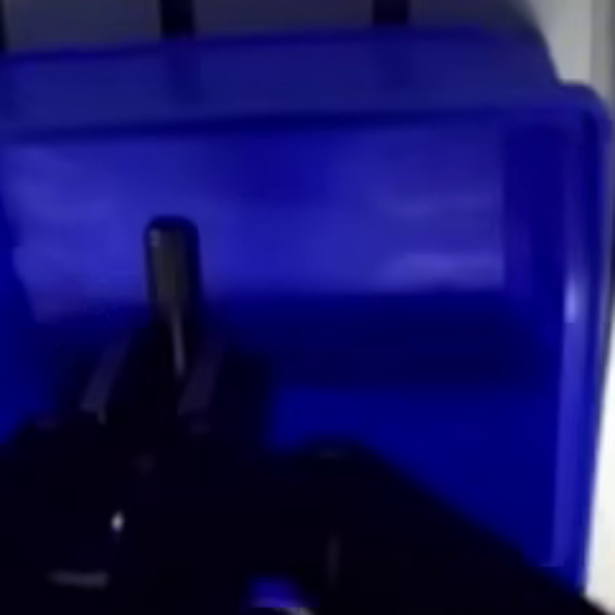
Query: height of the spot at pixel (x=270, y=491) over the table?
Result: 116 millimetres
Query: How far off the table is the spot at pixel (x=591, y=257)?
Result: 74 millimetres
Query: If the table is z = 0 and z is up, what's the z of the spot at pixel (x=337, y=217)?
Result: 0 millimetres
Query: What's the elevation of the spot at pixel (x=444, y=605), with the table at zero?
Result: 139 millimetres
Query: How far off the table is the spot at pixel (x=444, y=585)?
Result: 136 millimetres
